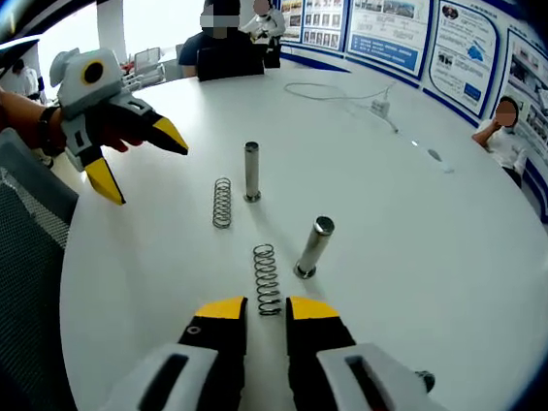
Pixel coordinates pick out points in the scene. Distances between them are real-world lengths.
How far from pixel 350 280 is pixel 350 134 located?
253 mm

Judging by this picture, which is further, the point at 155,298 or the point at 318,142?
the point at 318,142

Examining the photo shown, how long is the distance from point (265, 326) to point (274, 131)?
0.26 m

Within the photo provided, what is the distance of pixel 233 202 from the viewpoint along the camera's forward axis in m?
0.19

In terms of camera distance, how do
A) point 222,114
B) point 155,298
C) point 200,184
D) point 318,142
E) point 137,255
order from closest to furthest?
point 155,298, point 137,255, point 200,184, point 318,142, point 222,114

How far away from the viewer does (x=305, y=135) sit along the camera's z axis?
290 millimetres

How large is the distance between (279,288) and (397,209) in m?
0.15

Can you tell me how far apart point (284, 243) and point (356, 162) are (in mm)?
160

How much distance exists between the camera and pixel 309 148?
0.26 meters

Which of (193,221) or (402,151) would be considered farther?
(402,151)

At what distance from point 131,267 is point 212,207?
0.09 meters

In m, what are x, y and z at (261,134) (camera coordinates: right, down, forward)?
(-0.018, -0.104, 0.285)

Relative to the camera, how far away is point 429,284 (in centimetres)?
13.6

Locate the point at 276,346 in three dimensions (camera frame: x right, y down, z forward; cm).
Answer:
(0.3, 9.0, 10.8)

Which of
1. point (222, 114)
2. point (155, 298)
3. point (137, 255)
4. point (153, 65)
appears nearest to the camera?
point (155, 298)

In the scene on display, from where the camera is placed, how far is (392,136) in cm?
33.0

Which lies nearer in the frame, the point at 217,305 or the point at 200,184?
the point at 217,305

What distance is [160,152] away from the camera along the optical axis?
0.24 meters

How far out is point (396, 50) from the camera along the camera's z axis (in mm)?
1445

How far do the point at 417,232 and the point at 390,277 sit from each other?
7.2cm

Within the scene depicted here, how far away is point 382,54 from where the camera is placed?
1637 millimetres

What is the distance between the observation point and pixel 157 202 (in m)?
0.18

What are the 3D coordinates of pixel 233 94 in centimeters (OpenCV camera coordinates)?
(-9.4, -26.0, 42.1)
